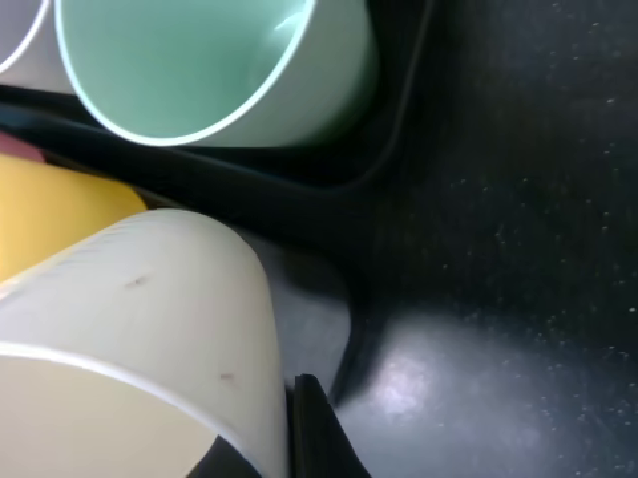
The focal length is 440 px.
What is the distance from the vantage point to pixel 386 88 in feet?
0.51

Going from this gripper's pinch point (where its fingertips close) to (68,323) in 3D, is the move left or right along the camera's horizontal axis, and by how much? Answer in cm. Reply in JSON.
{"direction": "left", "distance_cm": 2.9}

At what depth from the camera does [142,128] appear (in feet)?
0.34

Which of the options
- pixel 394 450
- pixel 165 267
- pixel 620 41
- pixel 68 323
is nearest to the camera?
pixel 68 323

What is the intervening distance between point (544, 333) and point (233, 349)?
0.366 ft

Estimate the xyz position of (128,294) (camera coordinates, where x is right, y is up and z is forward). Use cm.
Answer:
(-3.4, -1.0, 7.4)

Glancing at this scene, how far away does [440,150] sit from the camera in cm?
15.2

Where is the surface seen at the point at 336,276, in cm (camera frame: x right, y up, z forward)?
(0.7, -1.5, 16.8)

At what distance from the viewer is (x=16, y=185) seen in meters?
0.13

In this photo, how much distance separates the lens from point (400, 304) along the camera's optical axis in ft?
0.53

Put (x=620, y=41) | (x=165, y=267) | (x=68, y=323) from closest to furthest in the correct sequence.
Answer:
(x=68, y=323)
(x=165, y=267)
(x=620, y=41)

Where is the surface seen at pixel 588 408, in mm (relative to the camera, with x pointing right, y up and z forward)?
(84, -53, 143)

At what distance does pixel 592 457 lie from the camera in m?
0.14

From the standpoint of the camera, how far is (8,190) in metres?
0.13

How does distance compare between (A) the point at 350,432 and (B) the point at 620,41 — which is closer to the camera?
(B) the point at 620,41

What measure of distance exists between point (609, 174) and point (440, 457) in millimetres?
110

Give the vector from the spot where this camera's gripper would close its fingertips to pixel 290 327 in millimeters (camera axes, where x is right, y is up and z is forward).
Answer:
(-4, -4, 77)

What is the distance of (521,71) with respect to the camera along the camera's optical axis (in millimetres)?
143

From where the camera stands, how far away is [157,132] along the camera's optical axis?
0.349 ft

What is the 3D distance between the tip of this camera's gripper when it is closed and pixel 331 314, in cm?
7.2

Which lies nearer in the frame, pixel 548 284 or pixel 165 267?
pixel 165 267

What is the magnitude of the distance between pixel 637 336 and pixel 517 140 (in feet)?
0.23

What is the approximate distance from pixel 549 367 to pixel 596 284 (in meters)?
0.03

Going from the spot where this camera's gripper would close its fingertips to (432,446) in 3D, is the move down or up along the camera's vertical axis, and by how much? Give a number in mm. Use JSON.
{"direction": "down", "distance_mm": 44}

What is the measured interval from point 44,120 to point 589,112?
0.24 meters

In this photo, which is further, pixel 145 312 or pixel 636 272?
pixel 636 272

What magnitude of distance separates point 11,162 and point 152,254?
8.9 centimetres
